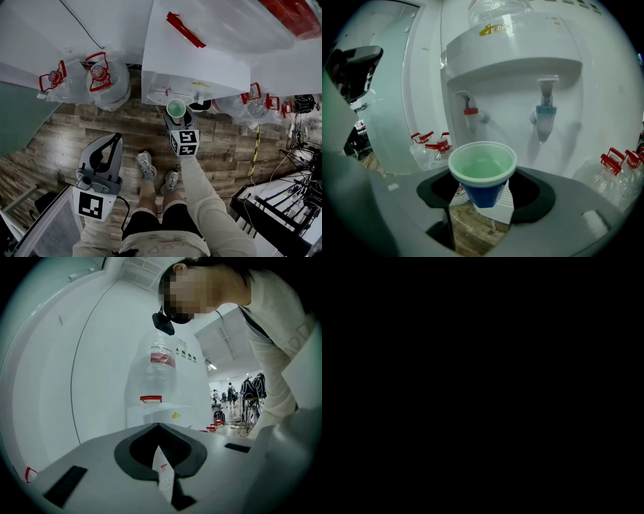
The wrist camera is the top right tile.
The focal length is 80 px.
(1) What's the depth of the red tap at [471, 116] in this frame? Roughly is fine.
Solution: 146 millimeters
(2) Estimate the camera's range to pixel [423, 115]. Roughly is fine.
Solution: 629 millimeters
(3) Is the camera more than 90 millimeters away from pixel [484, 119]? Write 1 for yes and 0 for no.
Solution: 1
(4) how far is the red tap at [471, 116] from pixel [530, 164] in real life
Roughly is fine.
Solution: 154 millimeters
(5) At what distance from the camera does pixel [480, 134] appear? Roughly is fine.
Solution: 170 millimeters
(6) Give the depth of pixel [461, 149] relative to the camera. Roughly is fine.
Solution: 88 millimeters
